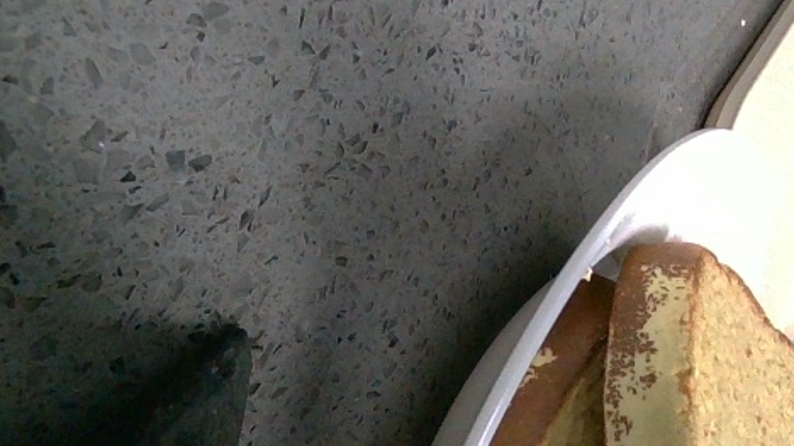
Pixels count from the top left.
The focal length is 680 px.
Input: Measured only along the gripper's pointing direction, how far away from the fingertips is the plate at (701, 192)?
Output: To be level with the plate at (701, 192), the gripper must still advance 3.0 in.
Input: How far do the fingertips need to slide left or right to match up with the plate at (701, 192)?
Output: To be in line with the plate at (701, 192), the fingertips should slide 2.1 in right.
